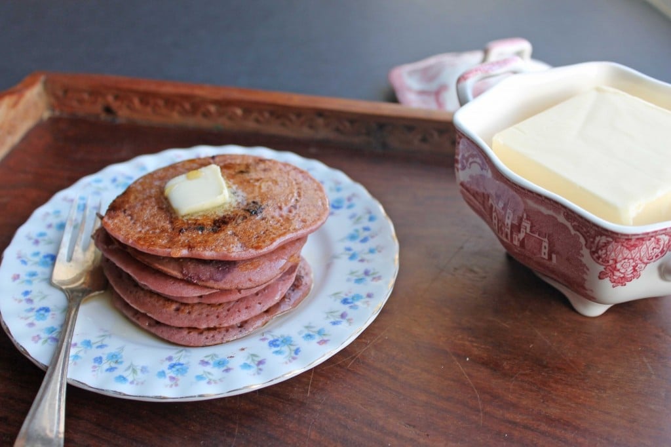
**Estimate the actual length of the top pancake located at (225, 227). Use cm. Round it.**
Roughly 10 cm.

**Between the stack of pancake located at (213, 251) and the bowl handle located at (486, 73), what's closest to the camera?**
The stack of pancake.

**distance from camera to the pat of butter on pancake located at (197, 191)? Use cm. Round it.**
Roughly 44 cm.

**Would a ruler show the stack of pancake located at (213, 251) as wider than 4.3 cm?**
Yes.

